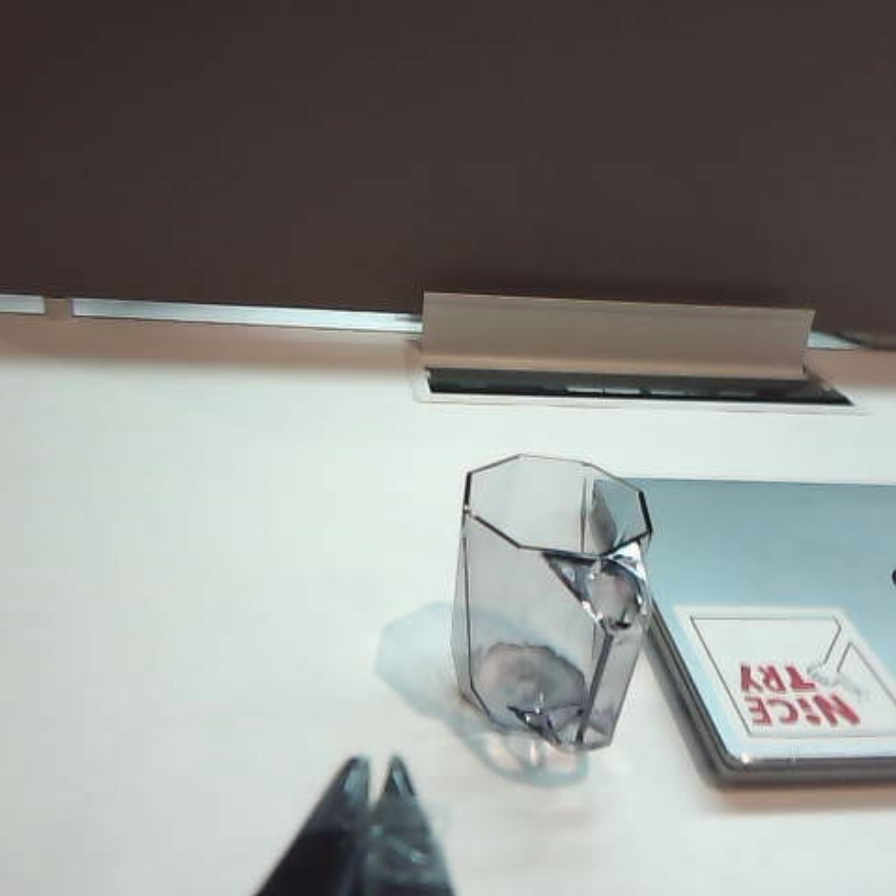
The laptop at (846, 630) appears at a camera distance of 43 centimeters.
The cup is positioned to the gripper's right.
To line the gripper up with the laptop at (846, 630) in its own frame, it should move 20 centimeters to the right and 21 centimeters down.
